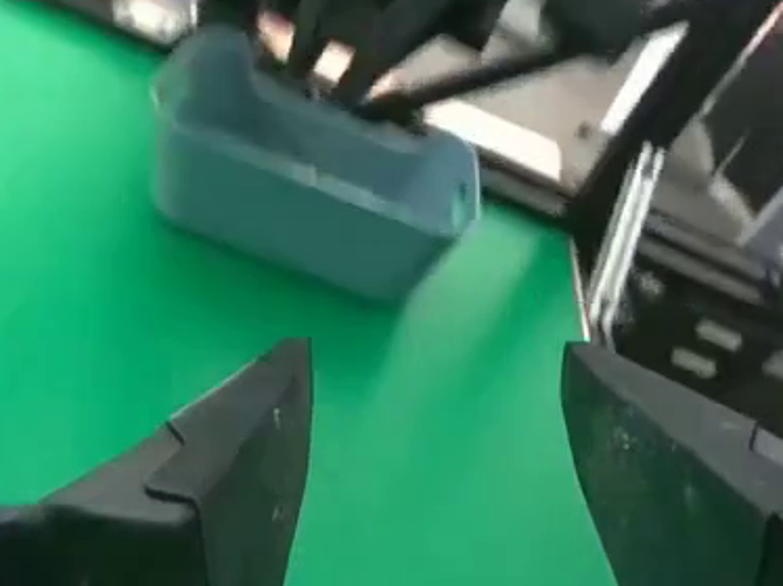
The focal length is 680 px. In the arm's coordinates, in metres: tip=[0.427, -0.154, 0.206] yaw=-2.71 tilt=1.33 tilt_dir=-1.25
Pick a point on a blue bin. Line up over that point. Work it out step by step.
Blue bin: at (342, 195)
Where the gripper would land: below the picture
Error right in the picture ≈ 0.020 m
Error up in the picture ≈ 0.251 m
Picture right, in the arm's axes = (cos(yaw), sin(yaw)) = (cos(-2.71), sin(-2.71)) = (-0.908, -0.418)
Picture up, in the arm's axes = (-sin(yaw), cos(yaw)) = (0.418, -0.908)
Move = error right × picture right + error up × picture up = 0.020 × (-0.908, -0.418) + 0.251 × (0.418, -0.908) = (0.087, -0.236) m
New position = tip + move = (0.427, -0.154) + (0.087, -0.236) = (0.514, -0.390) m
Length of the move = √(0.087² + (-0.236)²) = 0.252 m
Lined up before moving (within 0.02 m)? 0.252 ≥ 0.02, so no
